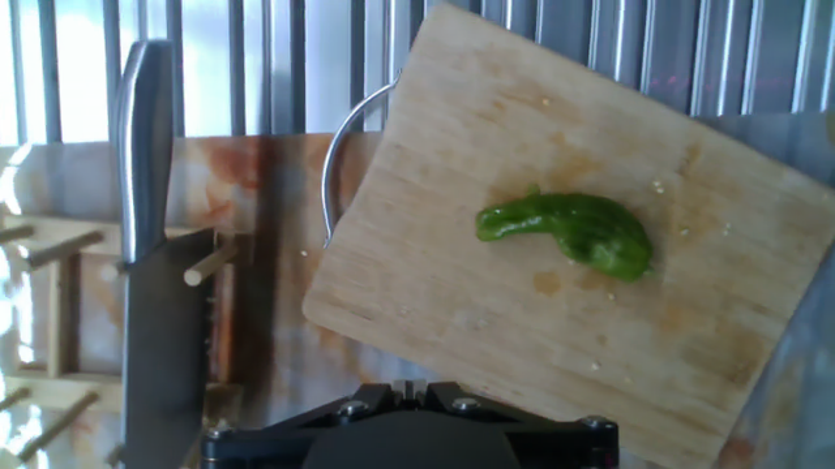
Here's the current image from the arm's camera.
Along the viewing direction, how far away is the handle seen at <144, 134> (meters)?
roughly 0.308 m
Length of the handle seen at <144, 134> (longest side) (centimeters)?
roughly 11.2 cm
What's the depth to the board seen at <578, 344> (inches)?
roughly 16.9 in
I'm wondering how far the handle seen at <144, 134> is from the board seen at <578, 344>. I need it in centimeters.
roughly 31.5 cm
